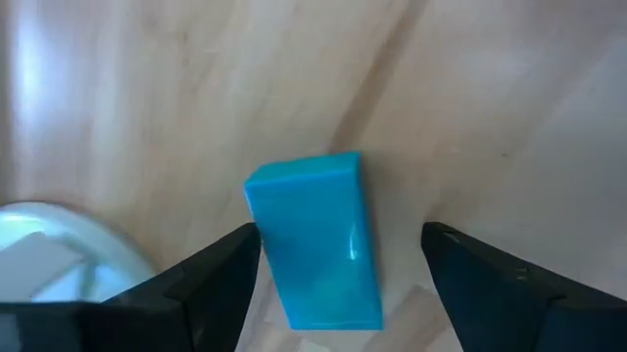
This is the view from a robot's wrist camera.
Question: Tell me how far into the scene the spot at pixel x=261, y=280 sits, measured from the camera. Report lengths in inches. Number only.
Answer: 4.9

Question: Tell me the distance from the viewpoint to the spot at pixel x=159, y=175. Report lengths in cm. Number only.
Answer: 11.2

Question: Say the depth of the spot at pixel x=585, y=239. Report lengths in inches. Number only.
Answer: 3.8

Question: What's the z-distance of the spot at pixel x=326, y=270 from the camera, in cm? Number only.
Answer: 10.0

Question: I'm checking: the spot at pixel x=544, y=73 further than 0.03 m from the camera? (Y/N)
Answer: Y

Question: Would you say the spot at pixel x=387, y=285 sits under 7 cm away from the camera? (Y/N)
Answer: N

